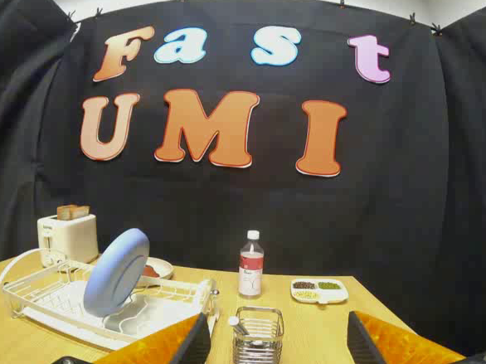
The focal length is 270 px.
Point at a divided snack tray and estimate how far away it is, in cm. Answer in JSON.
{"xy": [319, 291], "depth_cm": 67.6}
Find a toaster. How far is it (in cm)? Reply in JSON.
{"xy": [65, 235], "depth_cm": 56.5}
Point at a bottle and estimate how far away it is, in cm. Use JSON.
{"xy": [253, 251], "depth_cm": 63.2}
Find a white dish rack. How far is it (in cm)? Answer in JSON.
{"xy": [172, 295], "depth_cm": 56.5}
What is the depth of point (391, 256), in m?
0.903
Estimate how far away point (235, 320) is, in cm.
33.4
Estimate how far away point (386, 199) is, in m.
0.899
